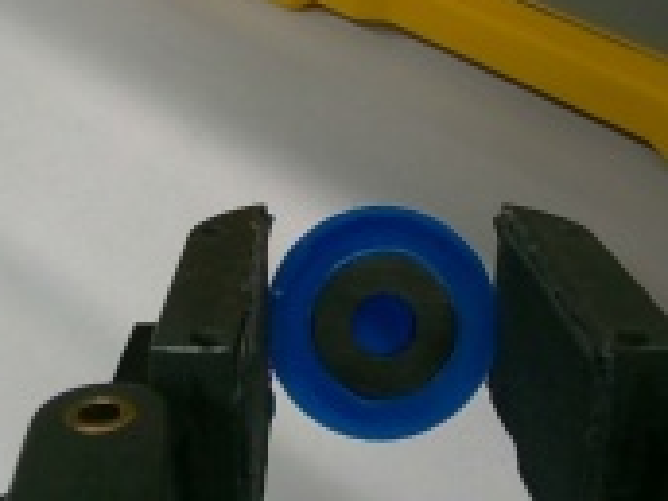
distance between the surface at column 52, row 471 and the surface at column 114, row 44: 20 centimetres.
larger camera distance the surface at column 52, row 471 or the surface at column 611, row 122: The surface at column 611, row 122.
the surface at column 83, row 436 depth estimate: 7 centimetres.
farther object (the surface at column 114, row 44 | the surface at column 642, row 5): The surface at column 114, row 44.
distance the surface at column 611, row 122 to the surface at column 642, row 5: 3 centimetres.
